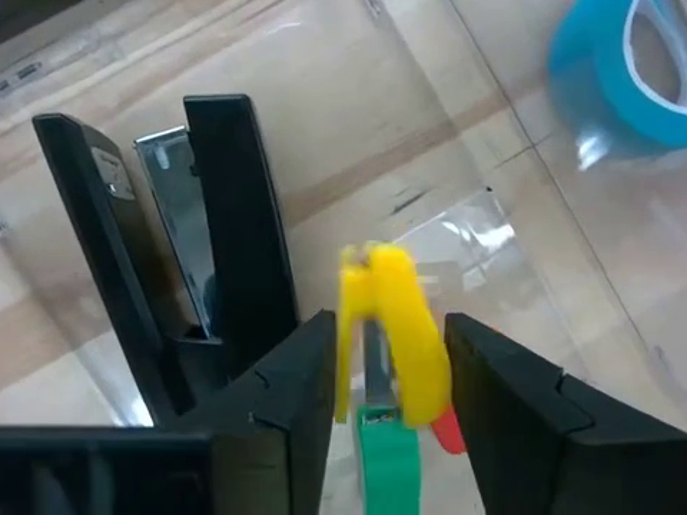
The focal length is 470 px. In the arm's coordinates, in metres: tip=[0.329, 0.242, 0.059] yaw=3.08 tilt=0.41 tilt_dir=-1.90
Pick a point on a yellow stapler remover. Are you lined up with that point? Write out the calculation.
Yellow stapler remover: pixel (392, 332)
Going straight down, the gripper lands at: (392, 342)
Error right in the image ≈ -0.004 m
Error up in the image ≈ 0.005 m
Image right, in the arm's axes = (cos(yaw), sin(yaw)) = (cos(3.08), sin(3.08)) = (-0.998, 0.062)
Image up, in the arm's axes = (-sin(yaw), cos(yaw)) = (-0.062, -0.998)
Move = error right × image right + error up × image up = -0.004 × (-0.998, 0.062) + 0.005 × (-0.062, -0.998) = (0.004, -0.005) m
New position = tip + move = (0.329, 0.242) + (0.004, -0.005) = (0.333, 0.237) m
Length of the move = √(0.004² + (-0.005)²) = 0.006 m
Lined up (within 0.02 m)? 0.006 < 0.02, so yes
